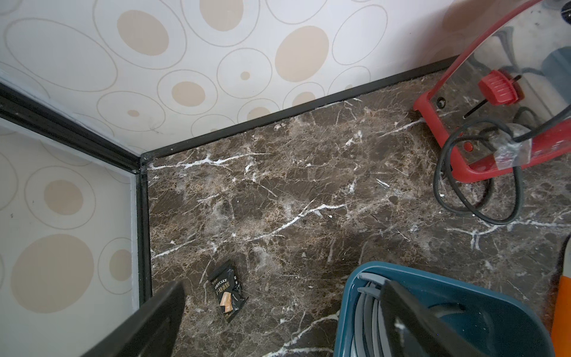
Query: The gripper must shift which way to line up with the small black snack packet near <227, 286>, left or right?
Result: left
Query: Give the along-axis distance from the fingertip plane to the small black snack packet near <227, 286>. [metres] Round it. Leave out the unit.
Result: 0.16
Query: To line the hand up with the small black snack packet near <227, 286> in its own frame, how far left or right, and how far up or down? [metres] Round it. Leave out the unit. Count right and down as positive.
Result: [-0.10, 0.22]
